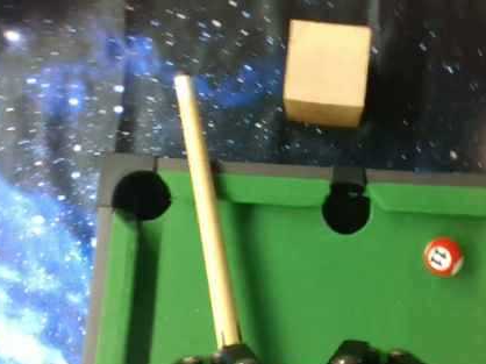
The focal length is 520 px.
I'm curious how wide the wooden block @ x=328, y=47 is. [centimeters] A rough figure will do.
6 centimeters
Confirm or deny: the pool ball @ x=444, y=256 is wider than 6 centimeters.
No
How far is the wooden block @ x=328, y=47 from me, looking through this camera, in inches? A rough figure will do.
15 inches
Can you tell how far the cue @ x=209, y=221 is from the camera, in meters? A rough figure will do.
0.35 meters
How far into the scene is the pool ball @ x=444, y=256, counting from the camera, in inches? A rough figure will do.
13 inches
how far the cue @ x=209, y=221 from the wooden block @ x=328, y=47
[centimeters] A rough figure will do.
15 centimeters
